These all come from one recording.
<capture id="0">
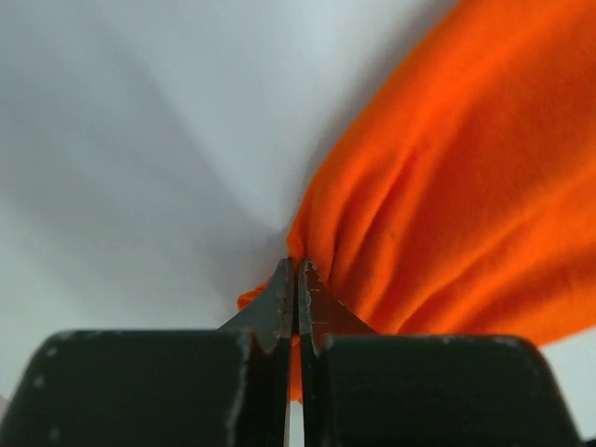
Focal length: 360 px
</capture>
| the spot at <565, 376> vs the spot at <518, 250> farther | the spot at <565, 376> |
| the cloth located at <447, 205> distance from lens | 139 millimeters |
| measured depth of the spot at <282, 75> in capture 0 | 123 millimeters |
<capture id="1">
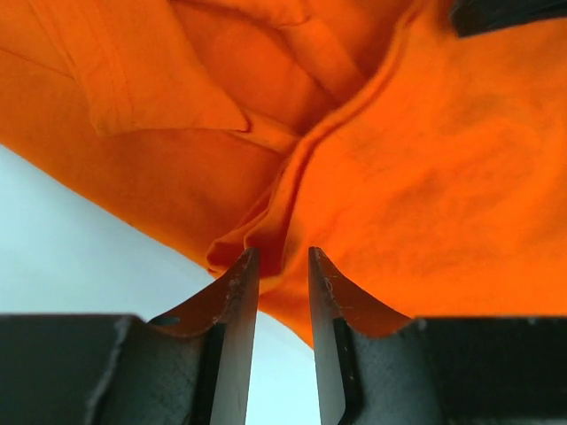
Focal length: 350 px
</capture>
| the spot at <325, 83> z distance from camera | 160 millimeters |
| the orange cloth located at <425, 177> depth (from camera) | 170 millimeters |
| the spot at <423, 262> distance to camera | 176 millimeters |
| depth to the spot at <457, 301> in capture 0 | 158 millimeters |
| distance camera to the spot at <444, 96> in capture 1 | 159 millimeters |
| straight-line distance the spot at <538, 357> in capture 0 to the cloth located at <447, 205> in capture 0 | 112 millimeters |
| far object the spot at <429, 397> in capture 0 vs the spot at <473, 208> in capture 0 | the spot at <473, 208> in capture 0 |
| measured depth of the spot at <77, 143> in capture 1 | 164 millimeters |
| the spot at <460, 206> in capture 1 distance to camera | 172 millimeters |
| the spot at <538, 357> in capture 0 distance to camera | 34 millimeters |
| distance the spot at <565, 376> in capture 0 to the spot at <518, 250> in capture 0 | 104 millimeters |
